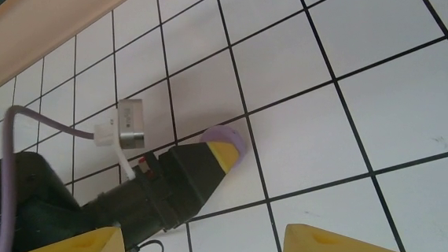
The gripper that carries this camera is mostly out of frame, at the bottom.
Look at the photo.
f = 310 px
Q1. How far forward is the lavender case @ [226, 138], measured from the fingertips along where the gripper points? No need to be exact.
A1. Approximately 22 centimeters.

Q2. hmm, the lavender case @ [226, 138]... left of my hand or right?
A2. Right.

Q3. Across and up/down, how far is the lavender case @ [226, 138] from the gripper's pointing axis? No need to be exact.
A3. Right by 3 centimeters and down by 8 centimeters.

